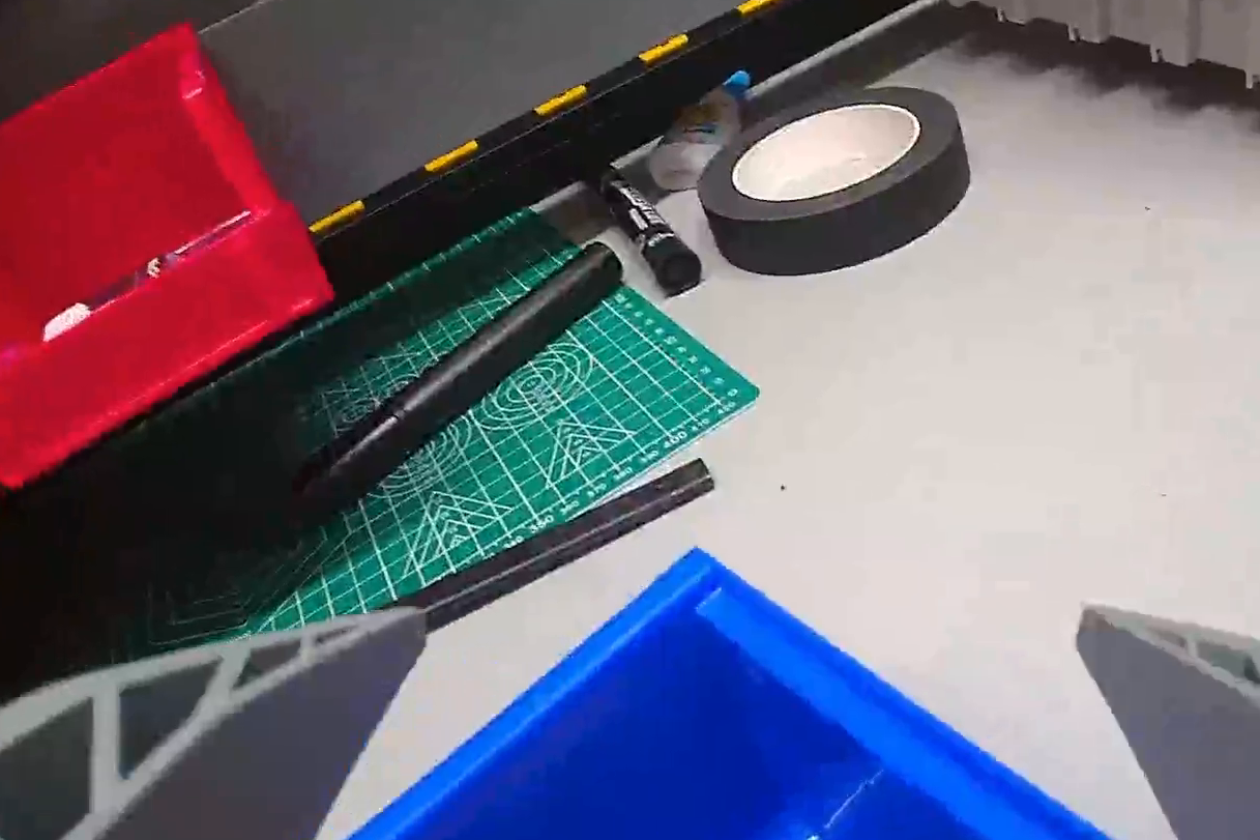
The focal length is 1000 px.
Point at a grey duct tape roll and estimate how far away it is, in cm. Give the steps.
Pixel: (834, 181)
Opposite edges: (711, 228), (963, 137)
Span in the image = √((963 − 711)² + (228 − 137)²) = 268 px
Physical span ≈ 10.4 cm
Distance from the camera = focal length × physical span / span in the image = 1000 × 10.4 / 268 = 38.8 cm
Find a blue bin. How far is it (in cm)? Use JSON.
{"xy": [706, 794], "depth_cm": 18.0}
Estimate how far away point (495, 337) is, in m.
0.390
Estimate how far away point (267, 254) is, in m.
0.255
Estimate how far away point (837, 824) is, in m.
0.181
